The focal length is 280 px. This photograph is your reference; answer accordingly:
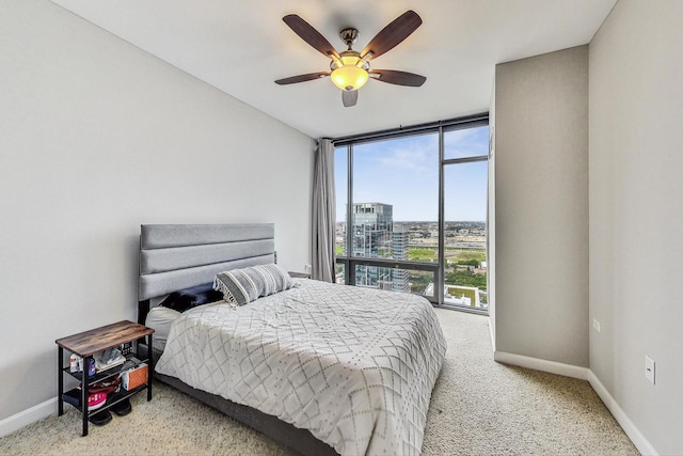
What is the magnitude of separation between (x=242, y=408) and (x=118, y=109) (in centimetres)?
245

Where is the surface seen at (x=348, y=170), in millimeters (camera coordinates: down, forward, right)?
(-1026, 4930, 123)

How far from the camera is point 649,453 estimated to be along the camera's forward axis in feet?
4.88

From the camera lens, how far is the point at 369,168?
478 centimetres

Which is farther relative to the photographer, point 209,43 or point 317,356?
point 209,43

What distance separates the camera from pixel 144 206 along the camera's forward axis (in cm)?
241

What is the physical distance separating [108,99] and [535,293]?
3918 millimetres

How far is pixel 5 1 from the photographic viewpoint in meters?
1.71

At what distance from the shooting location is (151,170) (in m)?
2.46

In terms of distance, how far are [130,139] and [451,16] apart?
2.69 m

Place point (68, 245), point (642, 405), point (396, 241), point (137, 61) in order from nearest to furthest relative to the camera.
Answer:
point (642, 405)
point (68, 245)
point (137, 61)
point (396, 241)

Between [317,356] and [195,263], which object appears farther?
[195,263]

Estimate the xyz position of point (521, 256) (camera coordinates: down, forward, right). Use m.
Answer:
(0.26, 2.54, 1.65)

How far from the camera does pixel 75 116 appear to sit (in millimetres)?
2004

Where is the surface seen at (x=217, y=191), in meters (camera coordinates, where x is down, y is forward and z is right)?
(-0.40, 3.05, -1.37)

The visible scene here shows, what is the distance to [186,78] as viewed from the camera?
8.99ft

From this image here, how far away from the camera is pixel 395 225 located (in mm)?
4609

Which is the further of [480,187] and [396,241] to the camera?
[396,241]

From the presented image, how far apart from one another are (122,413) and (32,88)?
7.31ft

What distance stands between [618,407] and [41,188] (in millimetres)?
4083

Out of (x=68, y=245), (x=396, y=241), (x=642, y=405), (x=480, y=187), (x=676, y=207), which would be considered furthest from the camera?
(x=396, y=241)

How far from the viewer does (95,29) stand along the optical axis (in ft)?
6.92

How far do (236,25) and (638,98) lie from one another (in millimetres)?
2704
